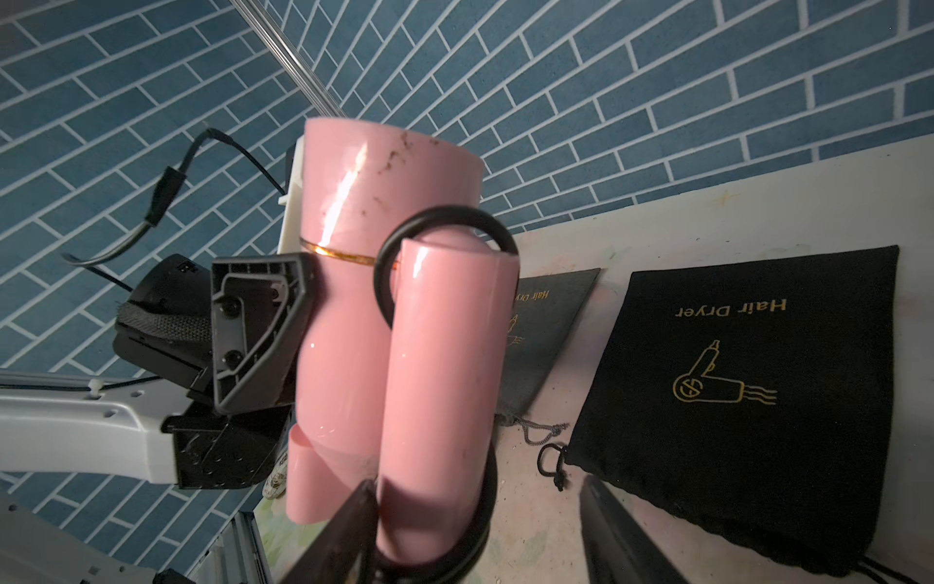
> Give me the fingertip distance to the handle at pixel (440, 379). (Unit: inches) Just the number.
1.4
